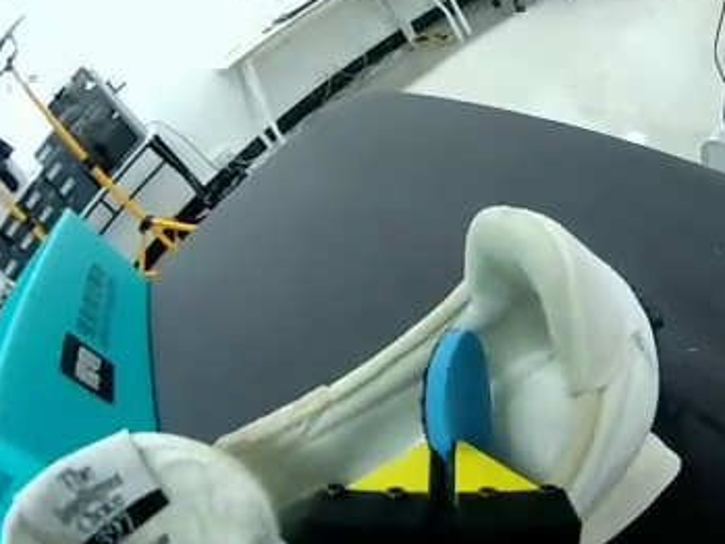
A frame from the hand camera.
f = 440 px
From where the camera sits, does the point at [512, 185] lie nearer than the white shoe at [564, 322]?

No.

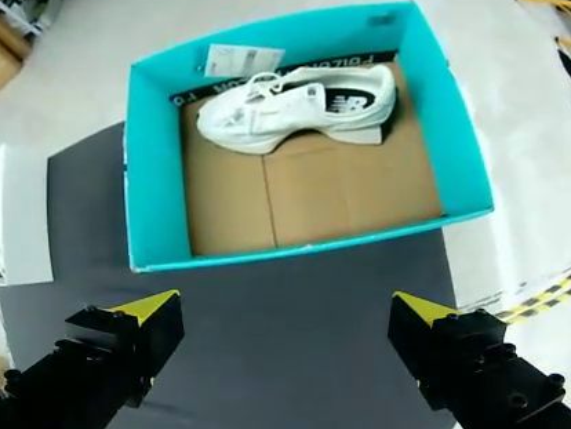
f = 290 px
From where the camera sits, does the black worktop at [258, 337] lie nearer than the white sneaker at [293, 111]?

No.

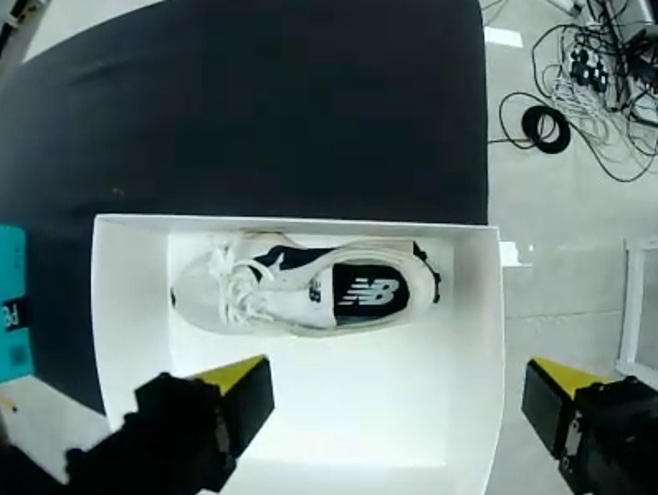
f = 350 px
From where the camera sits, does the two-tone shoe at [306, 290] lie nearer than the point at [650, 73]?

Yes.

